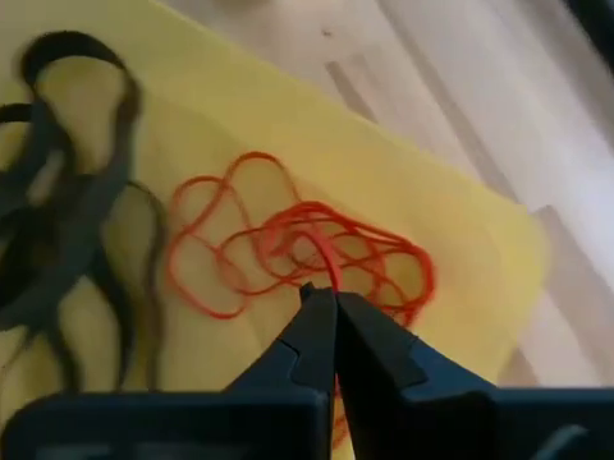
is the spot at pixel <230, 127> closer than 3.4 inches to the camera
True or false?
False.

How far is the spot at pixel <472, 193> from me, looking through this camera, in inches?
I'd estimate 8.3 inches.

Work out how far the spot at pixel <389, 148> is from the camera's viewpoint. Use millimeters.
Estimated at 213 millimeters.

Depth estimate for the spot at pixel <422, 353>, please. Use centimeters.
The depth is 7.0 centimeters.

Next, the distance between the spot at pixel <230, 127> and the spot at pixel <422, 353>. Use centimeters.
Best guess: 16.5 centimeters.

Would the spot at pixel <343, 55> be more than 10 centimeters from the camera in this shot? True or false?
True.

